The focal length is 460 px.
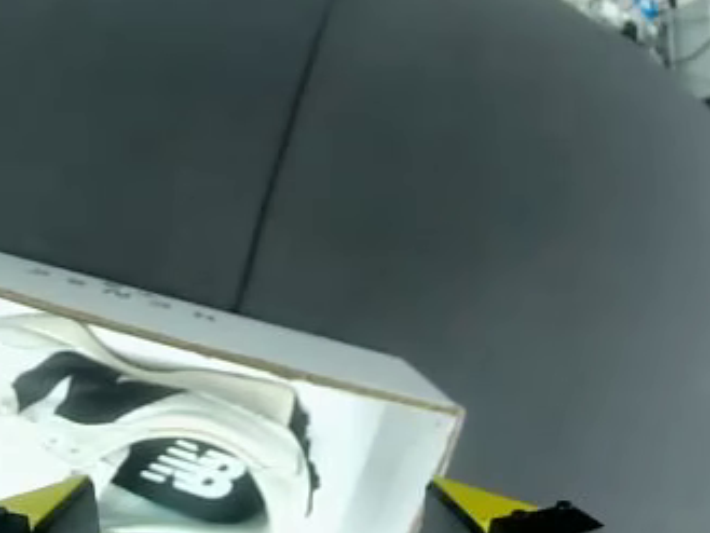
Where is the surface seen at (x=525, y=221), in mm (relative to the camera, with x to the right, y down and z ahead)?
(131, -36, 331)

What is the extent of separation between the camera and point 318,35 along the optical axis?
0.294 meters

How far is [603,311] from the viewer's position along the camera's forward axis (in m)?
0.351

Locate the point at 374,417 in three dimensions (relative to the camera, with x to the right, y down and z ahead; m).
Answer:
(0.016, 0.105, 0.308)

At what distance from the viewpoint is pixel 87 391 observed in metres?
0.207

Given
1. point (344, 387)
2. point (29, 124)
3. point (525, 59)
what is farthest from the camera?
point (525, 59)

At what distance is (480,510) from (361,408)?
8.82 inches

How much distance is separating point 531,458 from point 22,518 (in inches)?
14.79

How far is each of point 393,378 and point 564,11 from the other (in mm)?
354

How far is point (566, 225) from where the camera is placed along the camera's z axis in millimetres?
339

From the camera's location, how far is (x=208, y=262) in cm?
28.5

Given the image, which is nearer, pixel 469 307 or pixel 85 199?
pixel 85 199

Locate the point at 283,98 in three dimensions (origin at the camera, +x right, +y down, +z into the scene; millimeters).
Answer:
(-44, -114, 291)

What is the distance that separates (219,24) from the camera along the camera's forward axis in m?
0.280

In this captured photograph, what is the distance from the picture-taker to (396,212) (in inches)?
12.17

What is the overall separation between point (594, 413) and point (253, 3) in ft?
1.409

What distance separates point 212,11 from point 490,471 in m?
0.409

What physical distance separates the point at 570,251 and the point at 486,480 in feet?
0.639

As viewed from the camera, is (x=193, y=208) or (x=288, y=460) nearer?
(x=288, y=460)

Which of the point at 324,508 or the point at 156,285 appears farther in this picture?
the point at 324,508

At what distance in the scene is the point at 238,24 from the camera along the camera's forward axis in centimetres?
28.3

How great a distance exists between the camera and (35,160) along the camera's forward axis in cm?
25.6

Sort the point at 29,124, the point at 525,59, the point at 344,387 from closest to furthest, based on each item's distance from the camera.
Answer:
the point at 344,387 → the point at 29,124 → the point at 525,59
